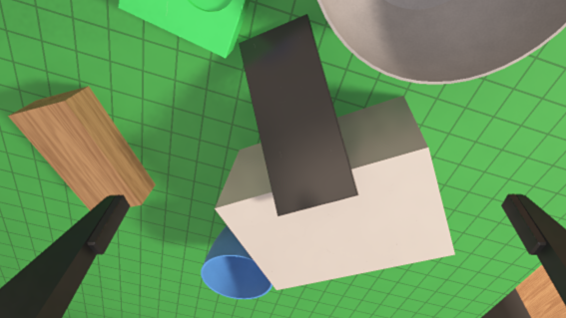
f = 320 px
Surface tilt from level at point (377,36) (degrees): 64
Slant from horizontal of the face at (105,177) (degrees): 0
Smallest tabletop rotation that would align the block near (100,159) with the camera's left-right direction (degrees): 72
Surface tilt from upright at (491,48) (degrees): 12
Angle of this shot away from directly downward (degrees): 36
